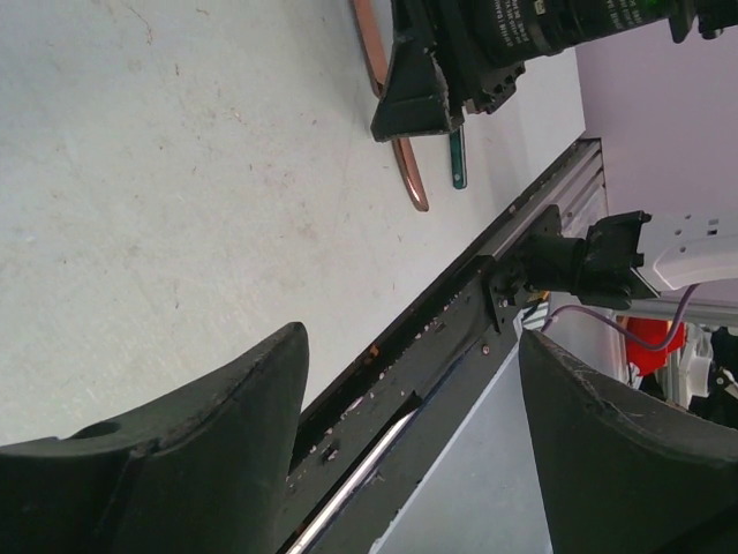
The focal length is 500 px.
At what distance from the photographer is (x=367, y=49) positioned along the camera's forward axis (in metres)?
0.363

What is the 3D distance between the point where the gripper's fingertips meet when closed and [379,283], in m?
0.246

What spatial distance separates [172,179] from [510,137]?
387 millimetres

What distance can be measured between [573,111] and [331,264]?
49.6cm

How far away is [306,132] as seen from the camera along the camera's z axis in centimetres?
33.2

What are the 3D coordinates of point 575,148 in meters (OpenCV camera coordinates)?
(0.305, -0.190, 0.703)

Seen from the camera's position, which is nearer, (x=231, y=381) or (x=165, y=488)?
(x=165, y=488)

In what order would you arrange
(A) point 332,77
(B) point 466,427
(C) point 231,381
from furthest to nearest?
1. (B) point 466,427
2. (A) point 332,77
3. (C) point 231,381

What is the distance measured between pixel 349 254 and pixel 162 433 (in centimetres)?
29.6

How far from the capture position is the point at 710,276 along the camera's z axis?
40.2cm

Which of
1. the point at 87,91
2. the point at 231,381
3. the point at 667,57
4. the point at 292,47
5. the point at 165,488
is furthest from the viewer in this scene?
the point at 667,57

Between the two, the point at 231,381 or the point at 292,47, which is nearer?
the point at 231,381

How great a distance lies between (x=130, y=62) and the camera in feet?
0.826

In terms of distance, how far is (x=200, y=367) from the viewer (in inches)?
11.32

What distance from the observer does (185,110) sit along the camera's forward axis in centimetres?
27.2

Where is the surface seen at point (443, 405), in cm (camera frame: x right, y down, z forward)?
(7.1, 12.1, 46.2)

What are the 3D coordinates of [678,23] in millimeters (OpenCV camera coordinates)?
(154, -126, 231)

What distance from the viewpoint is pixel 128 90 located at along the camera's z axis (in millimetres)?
251

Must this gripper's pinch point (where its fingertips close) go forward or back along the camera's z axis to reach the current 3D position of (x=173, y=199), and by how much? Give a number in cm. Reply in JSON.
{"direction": "forward", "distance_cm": 12.2}

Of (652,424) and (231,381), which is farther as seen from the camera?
(231,381)

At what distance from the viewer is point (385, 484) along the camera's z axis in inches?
16.00

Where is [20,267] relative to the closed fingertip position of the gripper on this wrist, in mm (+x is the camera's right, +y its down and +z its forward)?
(-161, -23, 76)

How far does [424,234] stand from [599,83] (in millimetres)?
471

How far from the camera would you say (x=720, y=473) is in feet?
0.155

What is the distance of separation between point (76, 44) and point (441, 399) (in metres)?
0.371

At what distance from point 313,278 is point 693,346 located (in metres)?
1.313

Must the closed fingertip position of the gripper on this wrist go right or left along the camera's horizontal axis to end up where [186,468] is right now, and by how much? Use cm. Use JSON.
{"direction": "left", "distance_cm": 4.0}
